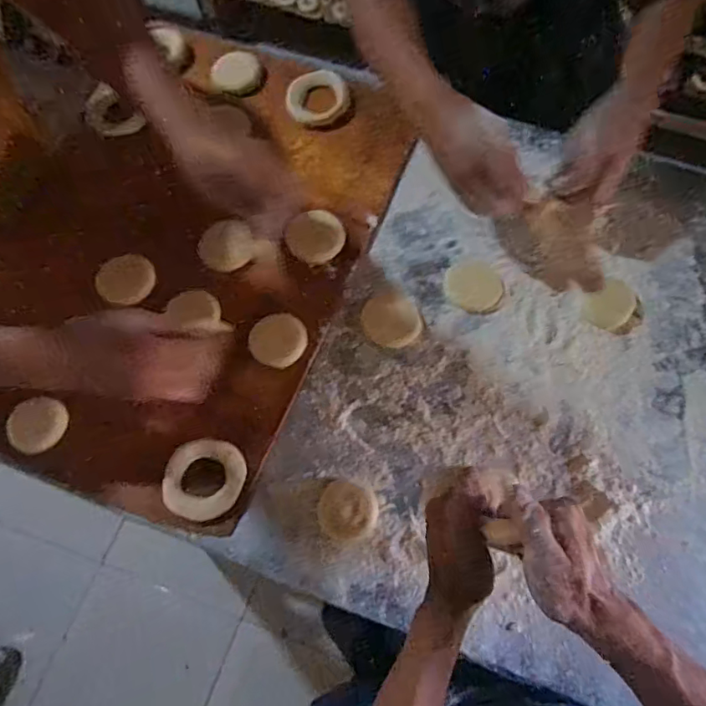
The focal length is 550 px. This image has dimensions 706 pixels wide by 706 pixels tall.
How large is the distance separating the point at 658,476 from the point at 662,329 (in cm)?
16.7

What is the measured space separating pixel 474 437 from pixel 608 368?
16.6 centimetres

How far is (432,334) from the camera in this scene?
618 millimetres

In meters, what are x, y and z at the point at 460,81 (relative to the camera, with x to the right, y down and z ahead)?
(0.141, -0.342, 0.723)

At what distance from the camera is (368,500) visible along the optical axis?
54.5 centimetres

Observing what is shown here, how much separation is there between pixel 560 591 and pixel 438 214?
0.472 metres

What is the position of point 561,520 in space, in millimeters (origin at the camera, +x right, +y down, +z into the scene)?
(147, 118, 364)

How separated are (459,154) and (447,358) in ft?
0.689

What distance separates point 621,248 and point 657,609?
1.319 feet

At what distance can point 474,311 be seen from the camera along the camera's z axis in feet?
2.043

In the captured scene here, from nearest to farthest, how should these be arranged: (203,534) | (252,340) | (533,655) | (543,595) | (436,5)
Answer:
(543,595), (533,655), (203,534), (252,340), (436,5)

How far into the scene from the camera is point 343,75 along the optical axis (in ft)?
2.480

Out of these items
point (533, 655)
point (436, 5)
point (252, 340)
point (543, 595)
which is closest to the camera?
point (543, 595)

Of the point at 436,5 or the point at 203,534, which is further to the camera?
the point at 436,5

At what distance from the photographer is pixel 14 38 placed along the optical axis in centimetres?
69.2

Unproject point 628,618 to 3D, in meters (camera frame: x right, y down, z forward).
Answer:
(0.192, 0.185, 0.352)

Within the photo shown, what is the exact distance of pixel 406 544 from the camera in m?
0.529

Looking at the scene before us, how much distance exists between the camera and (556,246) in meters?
0.644

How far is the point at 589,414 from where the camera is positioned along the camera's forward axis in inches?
22.07

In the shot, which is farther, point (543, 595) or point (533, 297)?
point (533, 297)

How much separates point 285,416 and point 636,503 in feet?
1.229

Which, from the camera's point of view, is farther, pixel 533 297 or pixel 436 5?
pixel 436 5

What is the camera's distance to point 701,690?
0.327 meters
